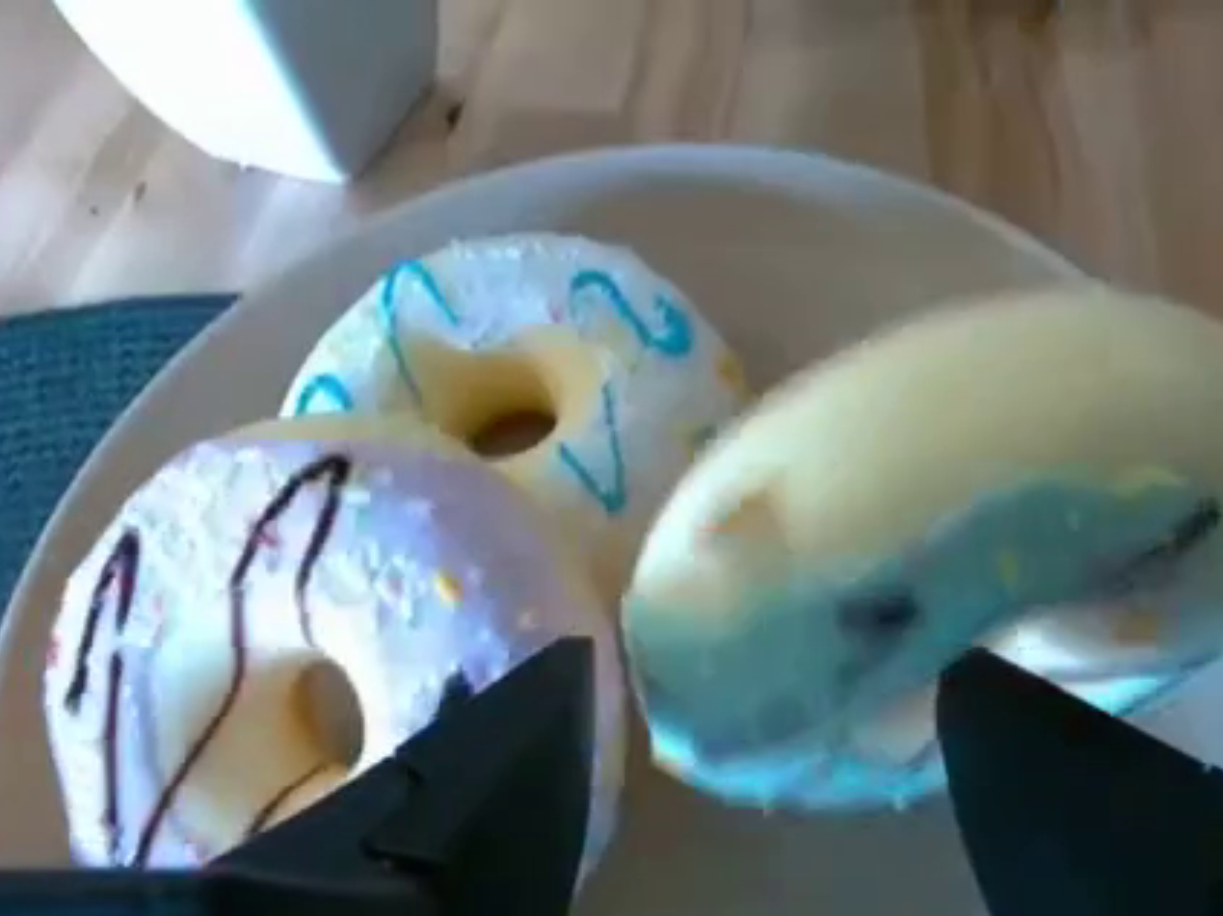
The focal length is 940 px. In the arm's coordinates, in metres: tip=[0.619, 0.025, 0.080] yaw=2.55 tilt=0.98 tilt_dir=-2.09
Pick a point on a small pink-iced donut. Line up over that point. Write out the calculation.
Small pink-iced donut: at (325, 550)
Spot straight below the gripper: (787, 692)
Offset right in the picture: about -0.057 m
Offset up in the picture: about 0.018 m
Picture right, in the arm's axes = (cos(yaw), sin(yaw)) = (cos(2.55), sin(2.55)) = (-0.830, 0.558)
Picture up, in the arm's axes = (-sin(yaw), cos(yaw)) = (-0.558, -0.830)
Move = offset right * picture right + offset up * picture up = -0.057 * (-0.830, 0.558) + 0.018 * (-0.558, -0.830) = (0.037, -0.047) m
Target = tip + move = (0.619, 0.025) + (0.037, -0.047) = (0.656, -0.022) m
Distance to move = sqrt(0.037^2 + (-0.047)^2) = 0.060 m
Already lined up (within 0.02 m)? 0.060 >= 0.02, so no
